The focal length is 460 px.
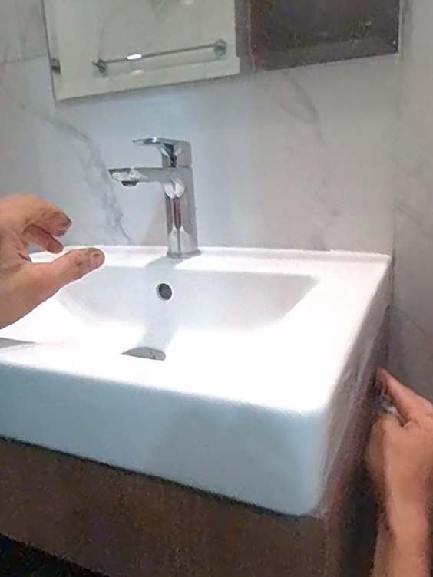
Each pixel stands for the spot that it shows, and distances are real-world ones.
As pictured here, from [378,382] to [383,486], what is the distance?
0.111 metres

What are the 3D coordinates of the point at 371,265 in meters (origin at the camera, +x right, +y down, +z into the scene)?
(0.182, -0.028, 0.533)

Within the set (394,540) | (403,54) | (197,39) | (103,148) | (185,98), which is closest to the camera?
(394,540)

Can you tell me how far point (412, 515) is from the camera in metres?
0.344

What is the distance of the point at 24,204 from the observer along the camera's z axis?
34.5 cm

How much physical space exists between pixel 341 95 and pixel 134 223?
1.205ft

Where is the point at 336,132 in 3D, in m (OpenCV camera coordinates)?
(0.157, -0.204, 0.588)

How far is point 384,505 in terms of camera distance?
0.356 m

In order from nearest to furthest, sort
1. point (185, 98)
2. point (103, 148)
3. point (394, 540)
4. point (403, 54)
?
1. point (394, 540)
2. point (403, 54)
3. point (185, 98)
4. point (103, 148)

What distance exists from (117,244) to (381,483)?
546mm

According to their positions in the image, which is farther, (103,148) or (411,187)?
(103,148)

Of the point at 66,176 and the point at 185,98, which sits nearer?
the point at 185,98

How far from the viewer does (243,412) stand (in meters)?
0.238

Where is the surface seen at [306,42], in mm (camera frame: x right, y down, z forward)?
(115, -313, 572)

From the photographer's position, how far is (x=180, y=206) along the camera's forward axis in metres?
0.616

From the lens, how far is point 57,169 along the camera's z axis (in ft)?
2.547

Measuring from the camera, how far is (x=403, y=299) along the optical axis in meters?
0.587

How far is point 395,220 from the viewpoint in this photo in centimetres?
59.2

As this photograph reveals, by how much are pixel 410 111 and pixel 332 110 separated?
0.095 metres

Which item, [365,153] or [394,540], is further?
[365,153]

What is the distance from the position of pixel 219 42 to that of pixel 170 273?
4.926 feet

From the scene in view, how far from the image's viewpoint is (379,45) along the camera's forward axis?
543 millimetres

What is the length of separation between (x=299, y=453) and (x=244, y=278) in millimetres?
338
